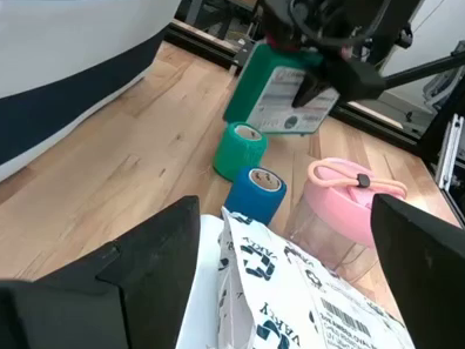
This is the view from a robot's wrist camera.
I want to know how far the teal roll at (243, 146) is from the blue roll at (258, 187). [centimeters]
About 7.7 cm.
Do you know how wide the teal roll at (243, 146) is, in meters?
About 0.046 m.
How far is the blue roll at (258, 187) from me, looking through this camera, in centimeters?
About 33.2 cm.
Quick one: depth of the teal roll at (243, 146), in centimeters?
About 39.9 cm.
